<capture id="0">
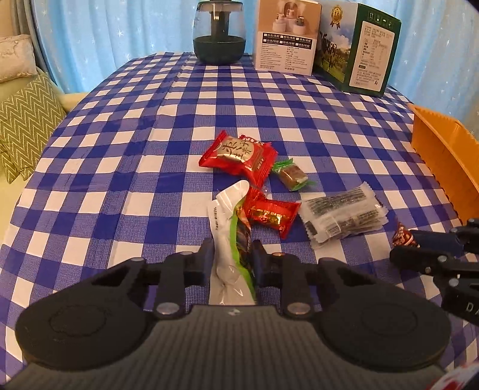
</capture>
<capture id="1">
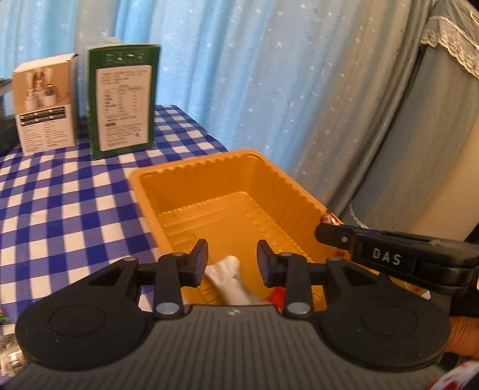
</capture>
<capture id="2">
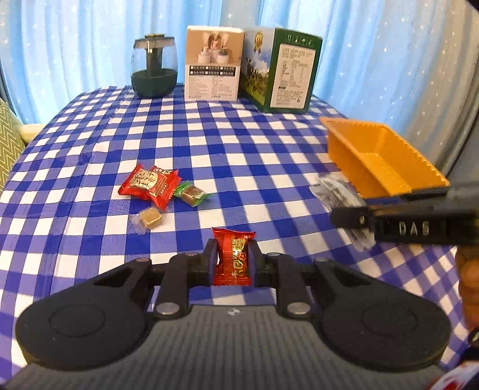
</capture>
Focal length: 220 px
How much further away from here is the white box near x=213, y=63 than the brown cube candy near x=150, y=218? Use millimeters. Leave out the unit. 231
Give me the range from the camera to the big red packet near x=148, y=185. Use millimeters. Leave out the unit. 248
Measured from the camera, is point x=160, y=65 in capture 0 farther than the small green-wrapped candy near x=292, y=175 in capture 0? yes
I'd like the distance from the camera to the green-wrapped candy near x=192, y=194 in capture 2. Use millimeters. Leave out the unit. 262
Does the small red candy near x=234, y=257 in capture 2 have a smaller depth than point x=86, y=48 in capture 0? yes
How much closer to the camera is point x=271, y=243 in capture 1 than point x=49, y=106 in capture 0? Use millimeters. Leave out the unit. 412
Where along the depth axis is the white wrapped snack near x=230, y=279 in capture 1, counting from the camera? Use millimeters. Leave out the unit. 223
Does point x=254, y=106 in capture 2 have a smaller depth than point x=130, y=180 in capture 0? no
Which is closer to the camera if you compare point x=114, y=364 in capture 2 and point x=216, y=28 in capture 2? point x=114, y=364 in capture 2
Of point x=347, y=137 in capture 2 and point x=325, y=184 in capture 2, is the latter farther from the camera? no
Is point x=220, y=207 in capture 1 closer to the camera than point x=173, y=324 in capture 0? no
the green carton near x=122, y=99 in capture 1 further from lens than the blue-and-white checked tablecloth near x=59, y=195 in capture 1 yes
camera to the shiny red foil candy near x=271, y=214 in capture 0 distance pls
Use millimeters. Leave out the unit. 176
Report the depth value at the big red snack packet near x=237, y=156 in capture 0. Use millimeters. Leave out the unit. 207
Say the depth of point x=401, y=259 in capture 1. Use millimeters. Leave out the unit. 91
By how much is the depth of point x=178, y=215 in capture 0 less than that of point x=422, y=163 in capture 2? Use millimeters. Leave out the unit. 132
